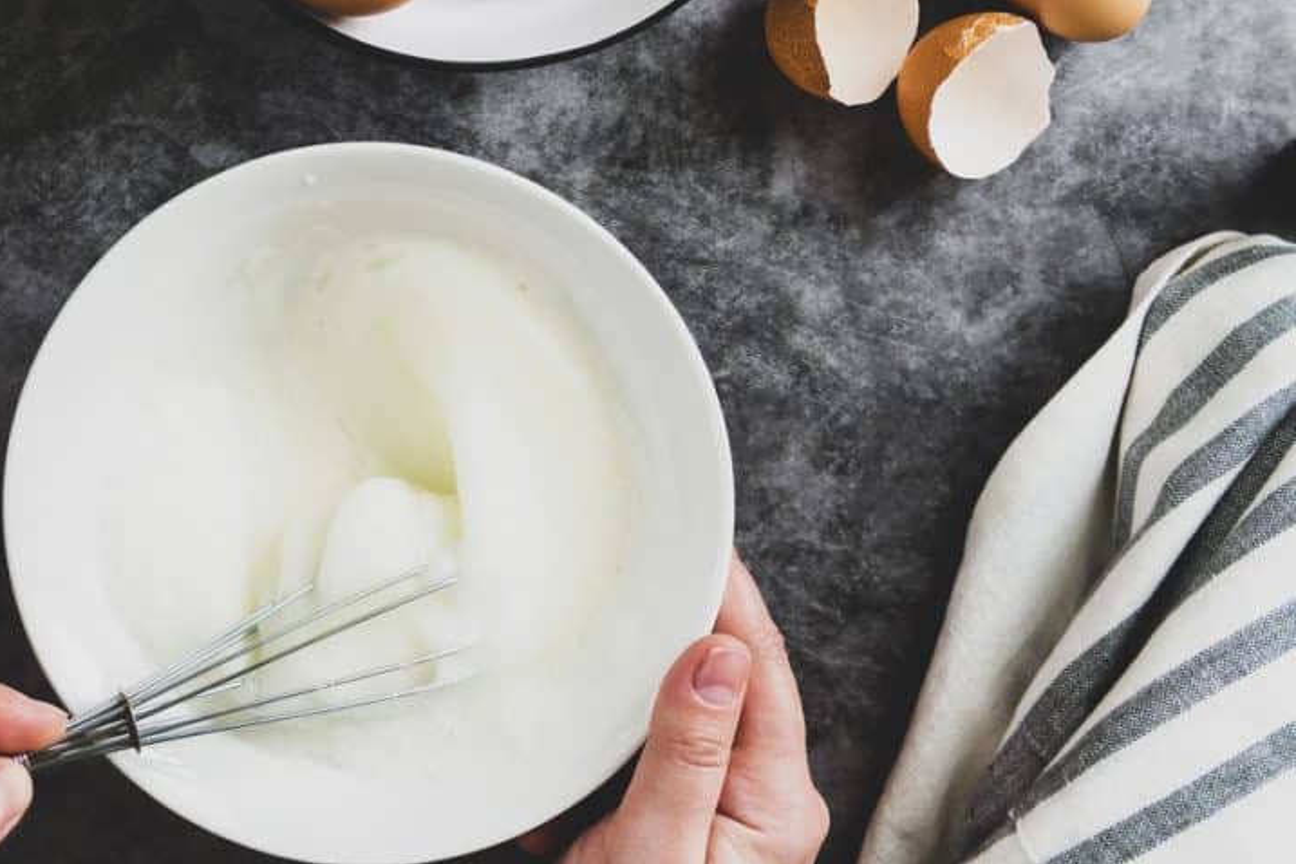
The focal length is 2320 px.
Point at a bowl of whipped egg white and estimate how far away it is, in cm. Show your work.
Pixel: (366, 470)
Opposite edges: (82, 288), (655, 687)
Span in the image = sqrt((655 - 82)^2 + (687 - 288)^2) = 698 px
Real span: about 19.0 cm
Distance from the camera = focal length * real span / span in the image = 2320 * 19.0 / 698 = 63.2 cm
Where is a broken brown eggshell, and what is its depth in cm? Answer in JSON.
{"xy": [845, 18], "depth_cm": 65.2}
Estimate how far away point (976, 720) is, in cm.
67.5
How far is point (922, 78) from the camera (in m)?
0.65
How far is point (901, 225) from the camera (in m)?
0.68
